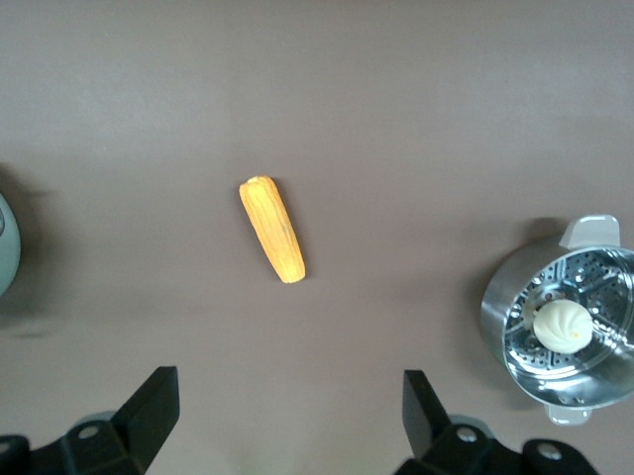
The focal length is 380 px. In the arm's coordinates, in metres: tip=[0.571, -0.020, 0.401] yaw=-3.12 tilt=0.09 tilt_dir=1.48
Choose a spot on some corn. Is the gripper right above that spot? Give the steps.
Corn: at (261, 197)
Spot straight below the gripper: (311, 224)
Gap right in the image ≈ -0.066 m
Gap up in the image ≈ 0.044 m
Image right, in the arm's axes = (cos(yaw), sin(yaw)) = (cos(-3.12), sin(-3.12)) = (-1.000, -0.022)
Image up, in the arm's axes = (-sin(yaw), cos(yaw)) = (0.022, -1.000)
Move = gap right × image right + gap up × image up = -0.066 × (-1.000, -0.022) + 0.044 × (0.022, -1.000) = (0.067, -0.043) m
Goal = tip + move = (0.571, -0.020) + (0.067, -0.043) = (0.638, -0.063) m
Length of the move = √(0.067² + (-0.043)²) = 0.080 m
Lined up (within 0.02 m)? 0.080 ≥ 0.02, so no
